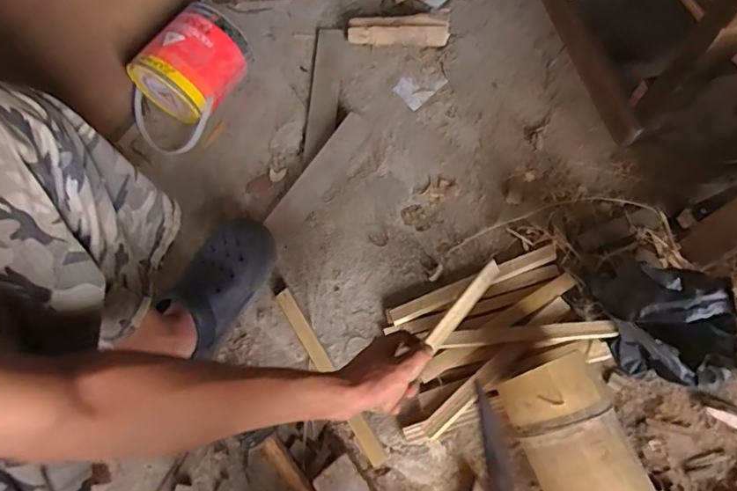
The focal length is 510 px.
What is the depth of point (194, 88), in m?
0.826
